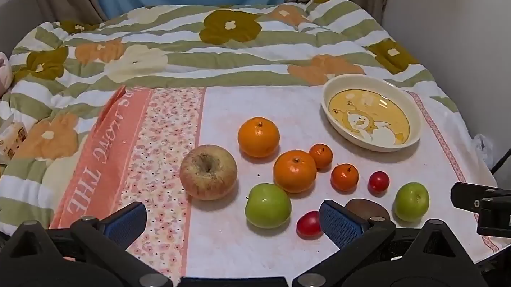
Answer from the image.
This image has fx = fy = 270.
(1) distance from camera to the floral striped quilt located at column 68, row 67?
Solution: approx. 92.1 centimeters
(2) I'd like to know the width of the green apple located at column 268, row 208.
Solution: approx. 5.3 centimeters
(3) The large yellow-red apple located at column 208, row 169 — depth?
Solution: approx. 32.5 centimeters
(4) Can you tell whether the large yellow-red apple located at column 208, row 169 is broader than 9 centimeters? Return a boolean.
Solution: false
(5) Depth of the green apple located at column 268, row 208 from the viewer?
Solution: approx. 29.7 centimeters
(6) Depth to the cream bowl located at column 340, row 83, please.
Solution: approx. 48.3 centimeters
